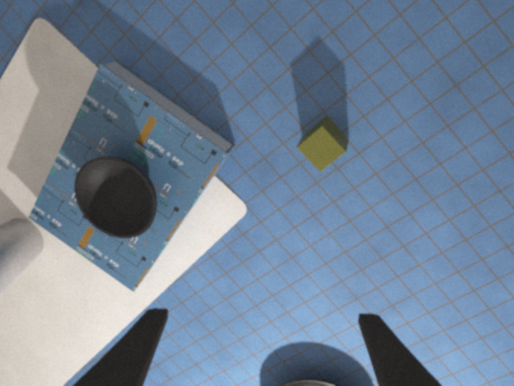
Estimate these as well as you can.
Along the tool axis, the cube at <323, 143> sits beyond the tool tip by 26 cm.
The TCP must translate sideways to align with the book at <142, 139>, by 12 cm to the left.
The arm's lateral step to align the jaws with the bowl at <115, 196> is 15 cm to the left.
